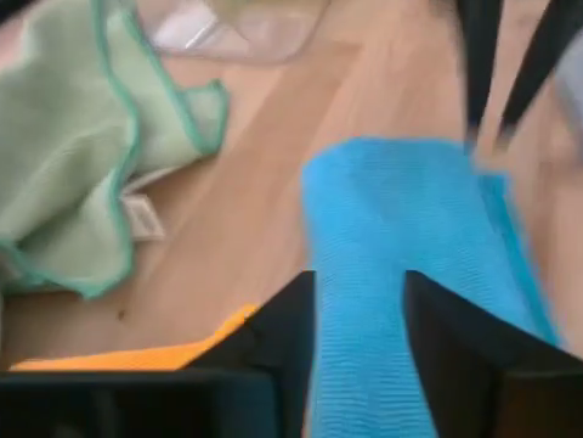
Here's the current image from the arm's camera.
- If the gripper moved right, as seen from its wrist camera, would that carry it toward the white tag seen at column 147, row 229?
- no
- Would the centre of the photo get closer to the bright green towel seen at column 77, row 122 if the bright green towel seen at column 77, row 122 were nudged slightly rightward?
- yes
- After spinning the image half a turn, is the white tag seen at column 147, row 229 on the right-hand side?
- yes
